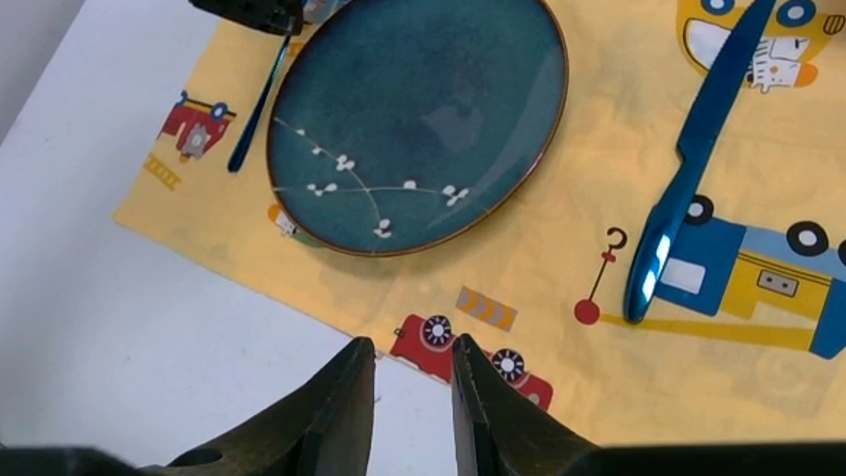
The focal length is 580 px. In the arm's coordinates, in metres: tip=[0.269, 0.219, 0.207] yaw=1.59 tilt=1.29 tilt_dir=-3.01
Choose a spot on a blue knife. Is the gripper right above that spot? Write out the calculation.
Blue knife: pixel (692, 168)
Where the gripper would land: (555, 429)
Error right in the image ≈ 0.089 m
Error up in the image ≈ 0.131 m
Image right, in the arm's axes = (cos(yaw), sin(yaw)) = (cos(1.59), sin(1.59)) = (-0.019, 1.000)
Image up, in the arm's axes = (-sin(yaw), cos(yaw)) = (-1.000, -0.019)
Move = error right * image right + error up * image up = 0.089 * (-0.019, 1.000) + 0.131 * (-1.000, -0.019) = (-0.133, 0.087) m
New position = tip + move = (0.269, 0.219) + (-0.133, 0.087) = (0.136, 0.306) m
Distance to move = sqrt((-0.133)^2 + 0.087^2) = 0.159 m
Lined up (within 0.02 m)? 0.159 >= 0.02, so no
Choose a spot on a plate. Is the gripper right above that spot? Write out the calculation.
Plate: pixel (423, 95)
Where the gripper would land: (555, 429)
Error right in the image ≈ -0.066 m
Error up in the image ≈ 0.223 m
Image right, in the arm's axes = (cos(yaw), sin(yaw)) = (cos(1.59), sin(1.59)) = (-0.019, 1.000)
Image up, in the arm's axes = (-sin(yaw), cos(yaw)) = (-1.000, -0.019)
Move = error right * image right + error up * image up = -0.066 * (-0.019, 1.000) + 0.223 * (-1.000, -0.019) = (-0.222, -0.070) m
New position = tip + move = (0.269, 0.219) + (-0.222, -0.070) = (0.047, 0.149) m
Distance to move = sqrt((-0.222)^2 + (-0.070)^2) = 0.233 m
Lined up (within 0.02 m)? 0.233 >= 0.02, so no
